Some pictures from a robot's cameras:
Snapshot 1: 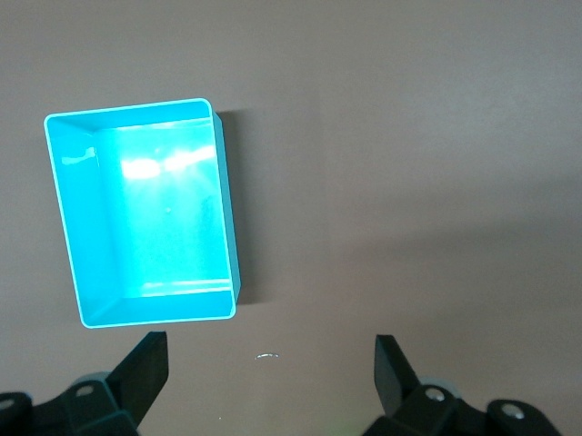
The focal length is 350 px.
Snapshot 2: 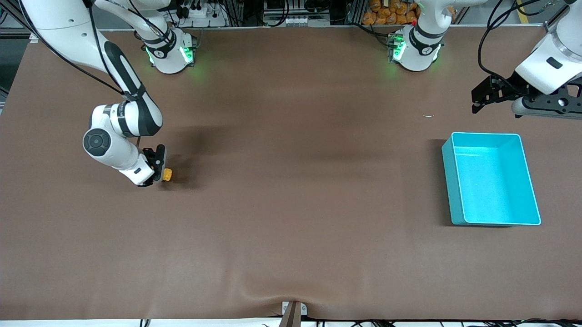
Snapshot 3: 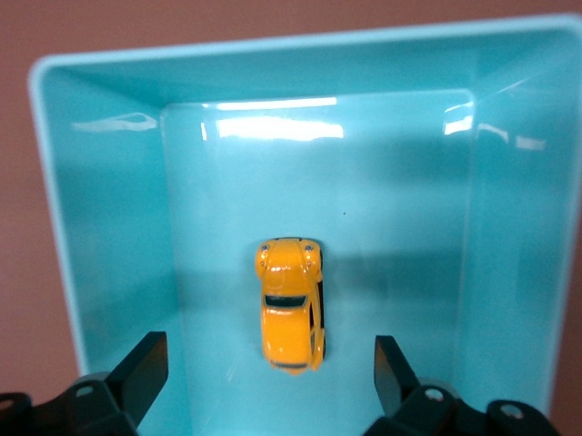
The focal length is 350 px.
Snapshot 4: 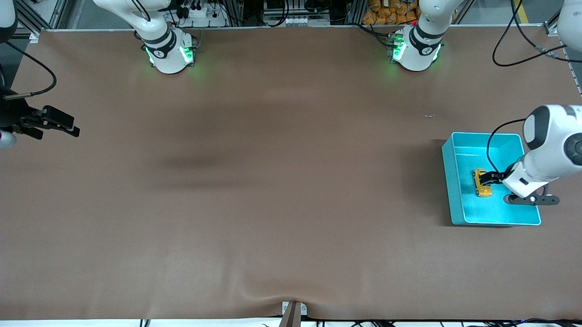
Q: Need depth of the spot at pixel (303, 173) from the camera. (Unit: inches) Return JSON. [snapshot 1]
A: {"answer_in": 23.2}
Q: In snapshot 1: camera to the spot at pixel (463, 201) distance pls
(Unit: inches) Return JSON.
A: {"answer_in": 23.2}
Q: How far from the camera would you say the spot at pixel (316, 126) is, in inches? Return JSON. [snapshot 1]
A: {"answer_in": 22.7}
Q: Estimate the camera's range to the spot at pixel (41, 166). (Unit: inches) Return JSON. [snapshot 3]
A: {"answer_in": 11.3}
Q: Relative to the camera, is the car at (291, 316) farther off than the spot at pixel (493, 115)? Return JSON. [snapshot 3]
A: {"answer": true}
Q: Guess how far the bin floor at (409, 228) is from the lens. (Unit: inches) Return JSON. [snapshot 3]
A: {"answer_in": 9.8}
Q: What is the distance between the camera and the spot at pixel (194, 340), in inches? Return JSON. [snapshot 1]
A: {"answer_in": 25.3}
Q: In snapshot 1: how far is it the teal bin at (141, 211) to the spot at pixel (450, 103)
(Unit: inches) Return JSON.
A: {"answer_in": 21.5}
